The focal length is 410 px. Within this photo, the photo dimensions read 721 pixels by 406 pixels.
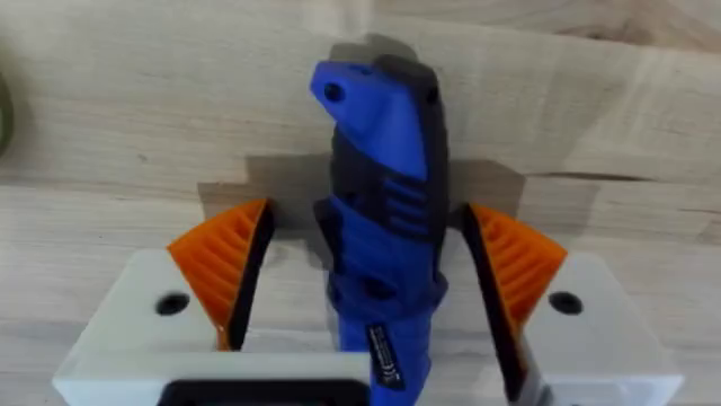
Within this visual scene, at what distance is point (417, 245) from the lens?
0.564 feet

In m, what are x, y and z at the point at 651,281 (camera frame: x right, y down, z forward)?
(0.156, 0.046, 0.224)

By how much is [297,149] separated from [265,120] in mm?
18

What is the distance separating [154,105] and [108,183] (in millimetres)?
48

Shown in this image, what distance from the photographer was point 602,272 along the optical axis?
11.6 cm

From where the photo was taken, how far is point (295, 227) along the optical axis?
201 millimetres

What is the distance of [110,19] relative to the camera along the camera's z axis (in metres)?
0.15

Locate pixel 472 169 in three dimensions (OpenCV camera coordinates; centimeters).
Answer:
(4.8, -1.2, 18.4)

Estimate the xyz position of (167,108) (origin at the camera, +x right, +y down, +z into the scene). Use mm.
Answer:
(-80, -36, 167)

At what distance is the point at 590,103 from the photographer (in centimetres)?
16.8

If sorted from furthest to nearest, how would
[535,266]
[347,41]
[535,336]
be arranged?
[347,41]
[535,266]
[535,336]

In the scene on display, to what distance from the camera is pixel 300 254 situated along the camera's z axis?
21.0cm

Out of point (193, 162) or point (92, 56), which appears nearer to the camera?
point (92, 56)

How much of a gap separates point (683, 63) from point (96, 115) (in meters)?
0.23

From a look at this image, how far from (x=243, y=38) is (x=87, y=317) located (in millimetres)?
188

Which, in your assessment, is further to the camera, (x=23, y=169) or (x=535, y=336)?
(x=23, y=169)

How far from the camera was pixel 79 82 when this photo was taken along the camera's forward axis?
0.528ft

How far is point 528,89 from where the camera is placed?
164 millimetres

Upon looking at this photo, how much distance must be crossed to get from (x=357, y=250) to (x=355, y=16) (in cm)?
9.6

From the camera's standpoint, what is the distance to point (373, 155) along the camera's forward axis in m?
0.17

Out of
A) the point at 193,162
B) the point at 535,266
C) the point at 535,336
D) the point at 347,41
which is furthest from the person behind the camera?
the point at 193,162

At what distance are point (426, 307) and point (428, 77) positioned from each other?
0.10 meters
